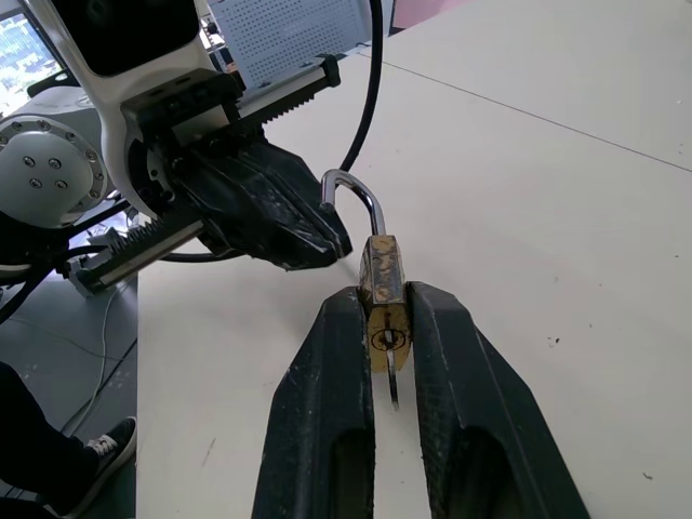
the brass padlock located at x=382, y=284 range from camera: 10 cm.
camera depth of the surface at x=212, y=315: 31 cm.
depth at the surface at x=230, y=124: 15 cm.
